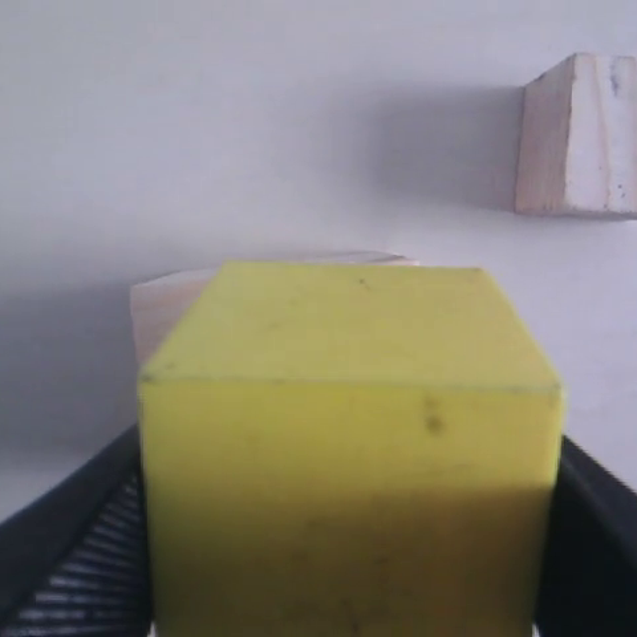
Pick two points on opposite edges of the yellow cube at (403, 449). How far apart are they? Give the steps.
Actual size ≈ 5.2 cm
Endpoints: (143, 449), (559, 449)
Size in the image = 559 - 143 = 416 px
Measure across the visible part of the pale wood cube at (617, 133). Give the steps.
Actual size ≈ 5.1 cm
Endpoints: (610, 217), (624, 57)
Size in the image = sqrt((624 - 610)^2 + (217 - 57)^2) = 161 px
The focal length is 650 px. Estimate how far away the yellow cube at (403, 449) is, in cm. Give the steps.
Depth = focal length * actual size / size in the image = 650 * 5.2 / 416 = 8.1 cm
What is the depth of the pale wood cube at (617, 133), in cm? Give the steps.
Depth = focal length * actual size / size in the image = 650 * 5.1 / 161 = 20.6 cm
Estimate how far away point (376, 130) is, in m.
0.257
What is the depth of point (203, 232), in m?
0.255
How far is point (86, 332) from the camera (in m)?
0.255
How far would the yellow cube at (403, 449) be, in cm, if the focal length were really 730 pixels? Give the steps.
Depth = focal length * actual size / size in the image = 730 * 5.2 / 416 = 9.1 cm
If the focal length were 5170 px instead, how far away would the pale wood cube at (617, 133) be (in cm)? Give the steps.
Depth = focal length * actual size / size in the image = 5170 * 5.1 / 161 = 163.8 cm
